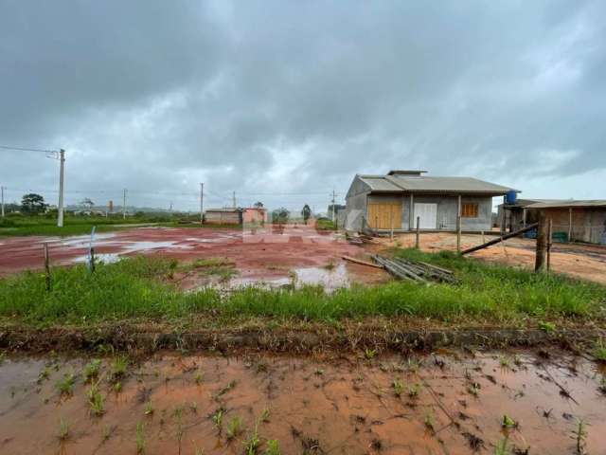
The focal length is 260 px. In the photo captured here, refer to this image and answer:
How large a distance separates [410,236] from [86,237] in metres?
19.6

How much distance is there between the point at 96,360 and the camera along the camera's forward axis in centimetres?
265

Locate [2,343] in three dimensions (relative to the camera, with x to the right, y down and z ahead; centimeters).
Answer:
(-336, 130, 289)

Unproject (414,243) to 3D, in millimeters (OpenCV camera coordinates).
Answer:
(5515, 774, 12836)

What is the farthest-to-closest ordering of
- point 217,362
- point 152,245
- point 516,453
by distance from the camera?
1. point 152,245
2. point 217,362
3. point 516,453

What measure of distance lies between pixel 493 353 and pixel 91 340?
4.42 meters

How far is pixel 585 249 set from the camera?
10.7 meters

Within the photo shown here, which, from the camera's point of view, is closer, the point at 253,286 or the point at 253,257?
the point at 253,286

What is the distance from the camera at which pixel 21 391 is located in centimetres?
226

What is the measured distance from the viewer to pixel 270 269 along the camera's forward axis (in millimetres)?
6973

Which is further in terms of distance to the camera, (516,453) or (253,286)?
(253,286)

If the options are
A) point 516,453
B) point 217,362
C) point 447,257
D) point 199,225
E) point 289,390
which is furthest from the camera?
point 199,225

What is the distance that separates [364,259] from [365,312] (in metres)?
5.51

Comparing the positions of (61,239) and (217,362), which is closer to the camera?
(217,362)

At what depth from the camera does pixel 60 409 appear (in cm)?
206

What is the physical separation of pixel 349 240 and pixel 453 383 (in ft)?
39.6

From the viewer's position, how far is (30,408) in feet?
6.85

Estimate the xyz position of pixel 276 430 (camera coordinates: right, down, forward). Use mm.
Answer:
(-183, 1424, 1815)

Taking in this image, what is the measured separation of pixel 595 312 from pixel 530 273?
5.93 ft

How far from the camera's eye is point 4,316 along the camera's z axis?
10.8ft

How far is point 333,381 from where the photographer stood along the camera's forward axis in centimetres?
233

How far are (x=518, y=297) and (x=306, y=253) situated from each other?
269 inches

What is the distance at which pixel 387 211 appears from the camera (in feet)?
59.6
